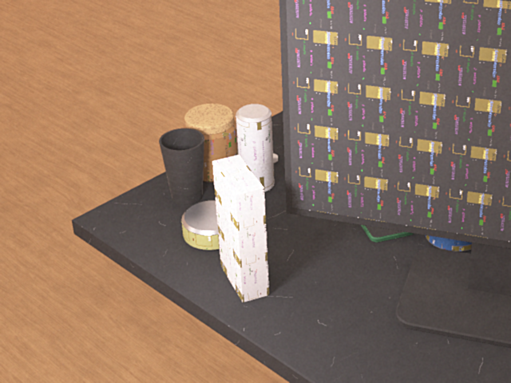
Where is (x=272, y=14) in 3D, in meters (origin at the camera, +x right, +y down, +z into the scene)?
(0.067, -0.686, 3.964)

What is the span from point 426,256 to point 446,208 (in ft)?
0.487

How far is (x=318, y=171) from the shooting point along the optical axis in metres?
1.320

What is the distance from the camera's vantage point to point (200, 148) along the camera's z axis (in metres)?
1.517

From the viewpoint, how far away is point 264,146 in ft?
5.045

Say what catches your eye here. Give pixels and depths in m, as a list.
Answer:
- cup [184, 163]: 1.517 m
- box [241, 227]: 1.302 m

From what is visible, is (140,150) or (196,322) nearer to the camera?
(196,322)

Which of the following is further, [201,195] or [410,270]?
[201,195]

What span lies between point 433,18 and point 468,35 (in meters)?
0.043

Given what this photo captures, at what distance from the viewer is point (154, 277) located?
142.9 centimetres

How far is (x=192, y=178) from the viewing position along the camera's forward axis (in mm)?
1538

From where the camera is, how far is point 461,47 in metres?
1.161

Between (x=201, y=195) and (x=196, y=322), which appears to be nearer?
(x=201, y=195)

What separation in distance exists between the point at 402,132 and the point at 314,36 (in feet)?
0.526

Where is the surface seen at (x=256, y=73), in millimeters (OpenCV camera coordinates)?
(4, -413, 3558)

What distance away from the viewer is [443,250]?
1427 millimetres

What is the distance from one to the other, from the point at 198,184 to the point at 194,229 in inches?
4.66

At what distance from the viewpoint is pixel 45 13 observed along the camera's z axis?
4076mm
